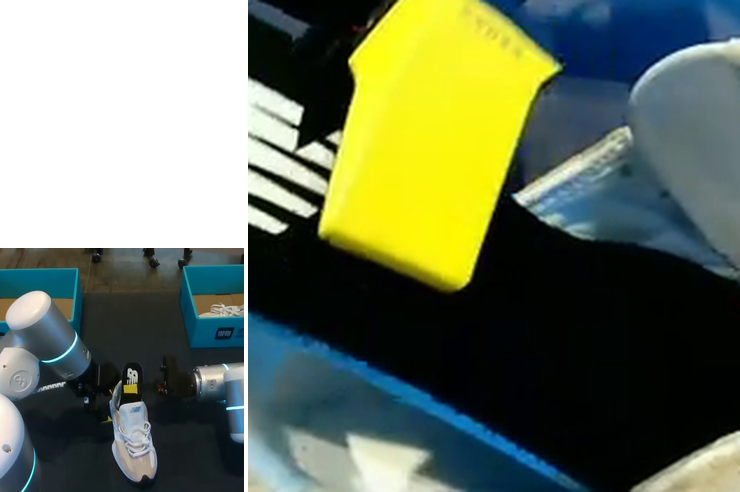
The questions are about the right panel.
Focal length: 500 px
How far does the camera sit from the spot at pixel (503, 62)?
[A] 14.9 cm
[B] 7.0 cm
[B] 7.0 cm
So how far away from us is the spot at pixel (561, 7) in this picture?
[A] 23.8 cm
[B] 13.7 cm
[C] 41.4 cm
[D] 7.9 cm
[C] 41.4 cm
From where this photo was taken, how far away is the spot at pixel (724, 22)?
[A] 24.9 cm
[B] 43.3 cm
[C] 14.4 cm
[B] 43.3 cm
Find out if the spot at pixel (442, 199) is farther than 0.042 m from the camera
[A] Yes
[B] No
[A] Yes
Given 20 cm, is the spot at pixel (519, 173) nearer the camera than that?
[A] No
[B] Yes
[A] No
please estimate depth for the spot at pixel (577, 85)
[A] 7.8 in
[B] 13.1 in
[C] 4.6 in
[B] 13.1 in
